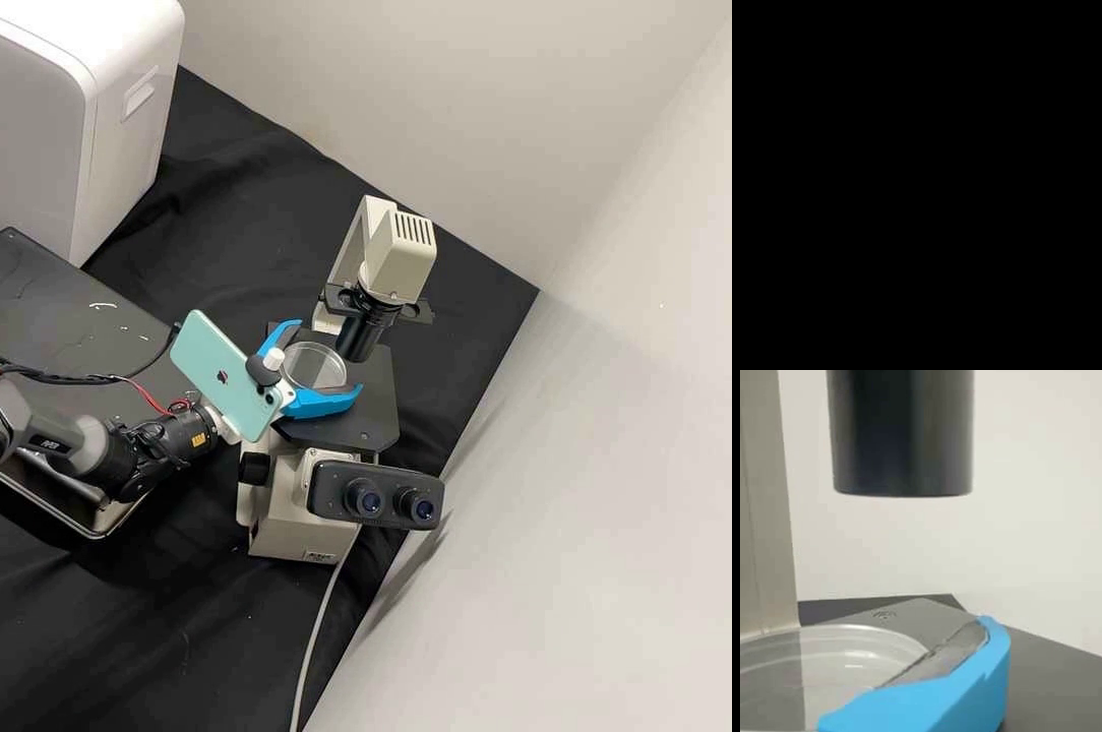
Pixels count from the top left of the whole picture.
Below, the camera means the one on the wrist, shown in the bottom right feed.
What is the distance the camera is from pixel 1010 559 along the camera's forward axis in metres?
0.801

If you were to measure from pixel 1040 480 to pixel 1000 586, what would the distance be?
0.638ft

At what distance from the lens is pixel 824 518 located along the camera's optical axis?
0.783 metres

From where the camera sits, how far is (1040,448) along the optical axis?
731 mm

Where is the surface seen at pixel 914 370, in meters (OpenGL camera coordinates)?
(-0.001, 0.049, -0.136)

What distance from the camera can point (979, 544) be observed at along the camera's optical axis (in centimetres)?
79.6

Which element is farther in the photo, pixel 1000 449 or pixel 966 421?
pixel 1000 449

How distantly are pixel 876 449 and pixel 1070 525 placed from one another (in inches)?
24.95

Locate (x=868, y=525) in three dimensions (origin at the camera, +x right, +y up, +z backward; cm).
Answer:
(-8.3, 4.0, -78.3)

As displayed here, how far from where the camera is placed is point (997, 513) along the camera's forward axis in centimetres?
77.9

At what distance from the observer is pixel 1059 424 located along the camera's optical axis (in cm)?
70.3

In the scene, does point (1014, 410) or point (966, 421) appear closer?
point (966, 421)

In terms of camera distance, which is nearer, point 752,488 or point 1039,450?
point 752,488

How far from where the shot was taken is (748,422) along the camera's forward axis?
252 mm

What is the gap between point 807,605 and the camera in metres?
0.712

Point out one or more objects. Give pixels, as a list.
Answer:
- dish [791, 664]

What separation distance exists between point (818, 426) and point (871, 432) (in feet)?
2.124

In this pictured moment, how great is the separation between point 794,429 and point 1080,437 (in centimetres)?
42.4
